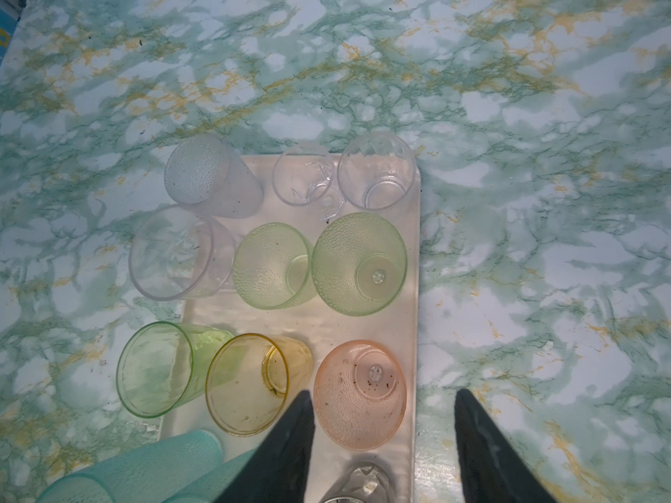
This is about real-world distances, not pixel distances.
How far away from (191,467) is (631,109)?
573 millimetres

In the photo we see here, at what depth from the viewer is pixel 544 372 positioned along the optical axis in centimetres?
24.8

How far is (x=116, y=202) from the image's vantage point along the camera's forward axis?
444 mm

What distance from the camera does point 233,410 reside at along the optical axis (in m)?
0.27

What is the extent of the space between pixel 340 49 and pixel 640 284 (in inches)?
17.53

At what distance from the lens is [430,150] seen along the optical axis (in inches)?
12.79

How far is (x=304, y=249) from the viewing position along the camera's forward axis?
25.9 centimetres

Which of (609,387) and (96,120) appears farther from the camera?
(96,120)

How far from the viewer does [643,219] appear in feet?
0.80

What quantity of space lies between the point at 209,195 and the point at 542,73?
40.0cm

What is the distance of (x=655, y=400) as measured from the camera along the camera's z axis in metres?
0.22

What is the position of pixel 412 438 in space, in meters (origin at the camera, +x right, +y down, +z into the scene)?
(0.075, 0.165, 0.262)

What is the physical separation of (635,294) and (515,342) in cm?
12.6

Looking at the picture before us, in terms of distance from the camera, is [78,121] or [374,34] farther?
[78,121]

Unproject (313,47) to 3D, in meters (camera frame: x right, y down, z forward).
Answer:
(-0.028, -0.274, 0.406)

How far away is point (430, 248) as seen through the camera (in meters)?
0.30

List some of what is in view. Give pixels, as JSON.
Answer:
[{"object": "pink glass", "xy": [361, 395]}]

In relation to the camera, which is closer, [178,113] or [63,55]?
[178,113]
